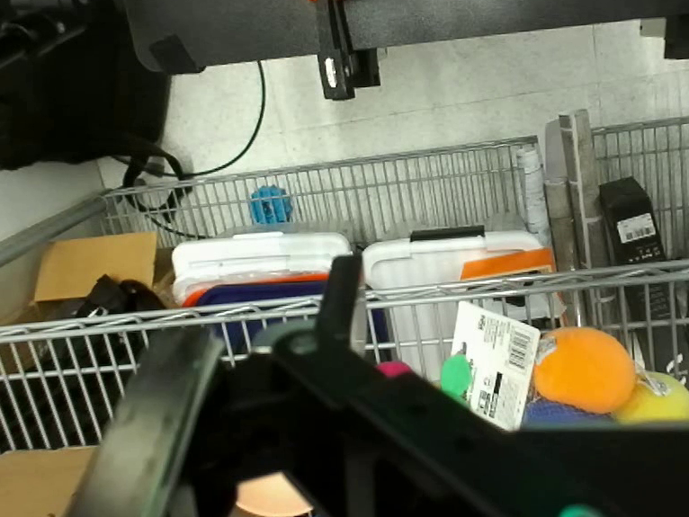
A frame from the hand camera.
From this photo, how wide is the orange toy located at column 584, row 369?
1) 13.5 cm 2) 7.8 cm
2

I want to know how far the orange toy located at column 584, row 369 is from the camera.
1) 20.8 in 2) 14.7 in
1

